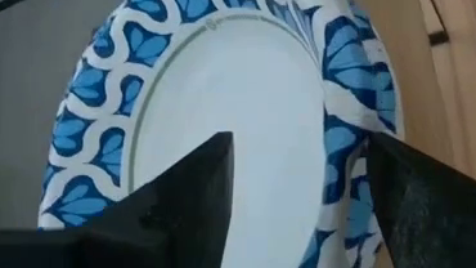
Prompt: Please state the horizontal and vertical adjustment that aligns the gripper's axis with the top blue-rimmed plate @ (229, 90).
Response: Left by 3.1cm; down by 2.2cm.

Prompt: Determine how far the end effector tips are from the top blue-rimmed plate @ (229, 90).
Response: About 10.9cm.

